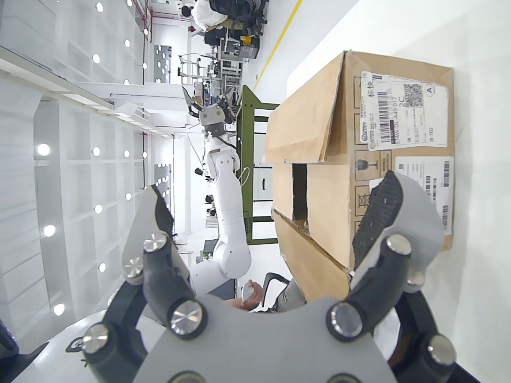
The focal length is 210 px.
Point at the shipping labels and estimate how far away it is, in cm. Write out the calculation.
Location: (401, 112)
Edges: (403, 147), (405, 78)
Size in the image = √((405 − 403)² + (147 − 78)²) = 69 px
True size ≈ 7.9 cm
Distance from the camera = focal length × true size ÷ size in the image = 210 × 7.9 ÷ 69 = 24.0 cm
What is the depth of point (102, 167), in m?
5.309
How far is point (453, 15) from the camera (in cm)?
24.0
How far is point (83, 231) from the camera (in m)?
4.617
